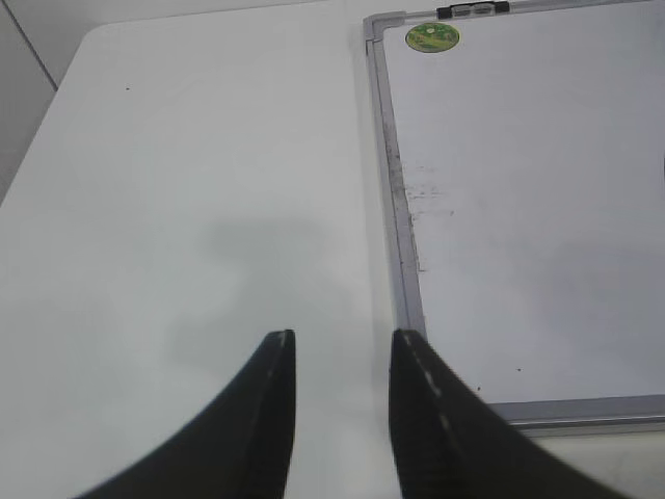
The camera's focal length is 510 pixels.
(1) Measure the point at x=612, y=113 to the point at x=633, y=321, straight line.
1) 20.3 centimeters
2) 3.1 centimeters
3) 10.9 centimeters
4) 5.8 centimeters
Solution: 1)
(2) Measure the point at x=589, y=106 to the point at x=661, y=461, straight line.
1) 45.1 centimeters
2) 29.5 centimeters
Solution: 2)
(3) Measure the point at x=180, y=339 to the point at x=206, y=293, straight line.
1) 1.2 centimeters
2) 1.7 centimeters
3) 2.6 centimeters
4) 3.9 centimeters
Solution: 4)
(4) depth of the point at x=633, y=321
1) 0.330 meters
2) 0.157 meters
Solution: 1)
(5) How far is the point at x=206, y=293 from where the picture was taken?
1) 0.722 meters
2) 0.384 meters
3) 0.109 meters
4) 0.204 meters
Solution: 2)
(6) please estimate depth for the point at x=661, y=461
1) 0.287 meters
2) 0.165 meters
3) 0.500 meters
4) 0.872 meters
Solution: 1)
